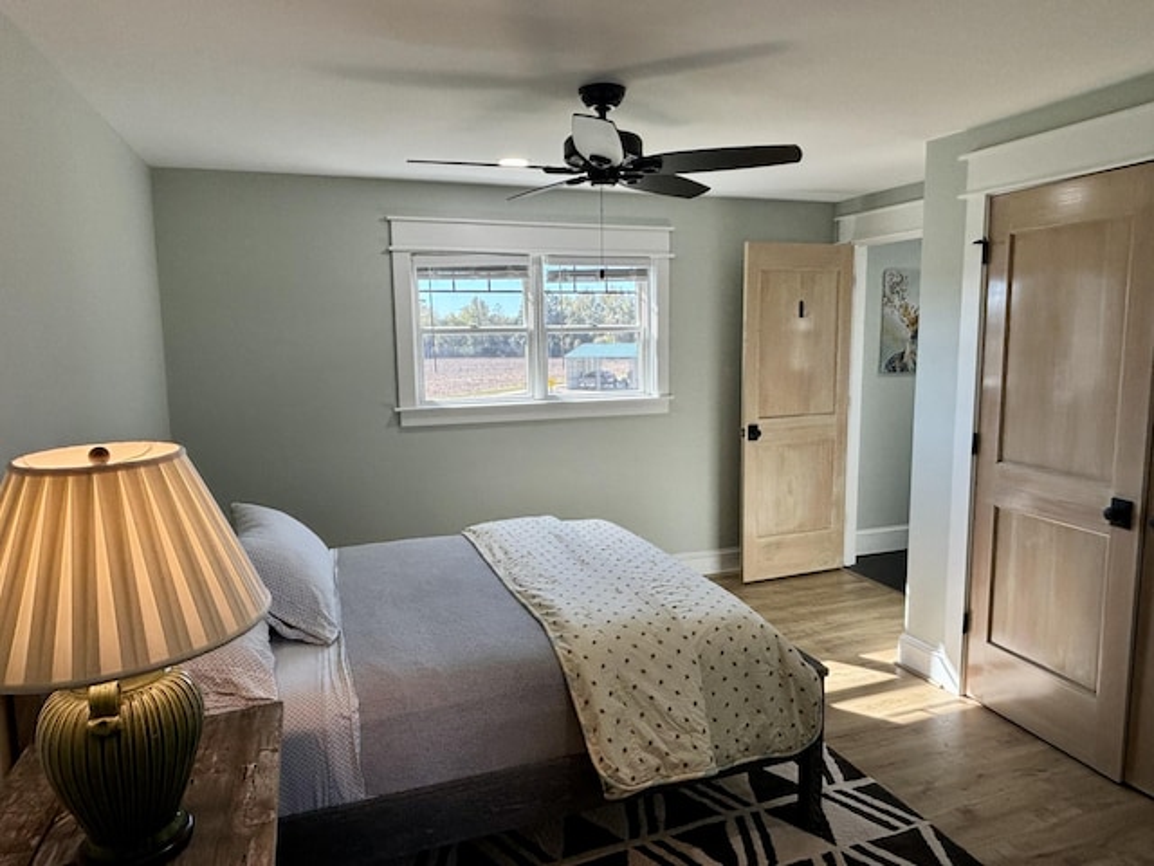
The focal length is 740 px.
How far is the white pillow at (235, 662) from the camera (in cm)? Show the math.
Edges: (182, 671), (267, 624)
Physical span ~ 24.0 cm
Apparent span = sqrt((267 - 182)**2 + (671 - 624)**2) = 97 px
Distance from the camera = focal length * physical span / apparent span = 740 * 24.0 / 97 = 183.1 cm
